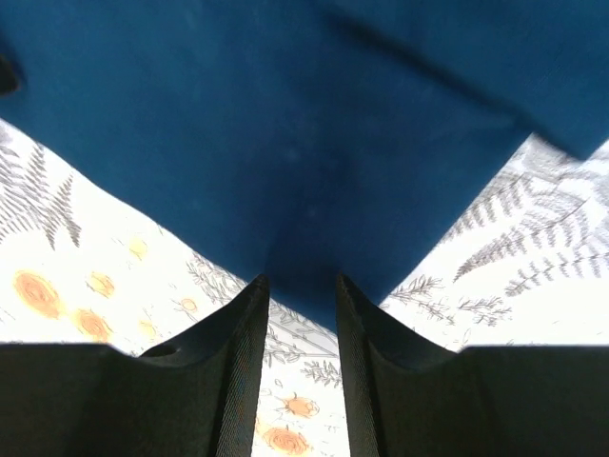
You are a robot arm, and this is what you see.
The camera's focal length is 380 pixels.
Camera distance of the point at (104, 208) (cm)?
approx. 19.3 cm

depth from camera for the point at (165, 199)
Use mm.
approx. 170 mm

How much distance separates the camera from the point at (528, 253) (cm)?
approx. 14.8 cm

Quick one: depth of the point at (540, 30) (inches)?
approx. 4.0 in

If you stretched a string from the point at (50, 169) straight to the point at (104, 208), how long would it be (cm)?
approx. 3.3 cm

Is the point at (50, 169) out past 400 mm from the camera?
no

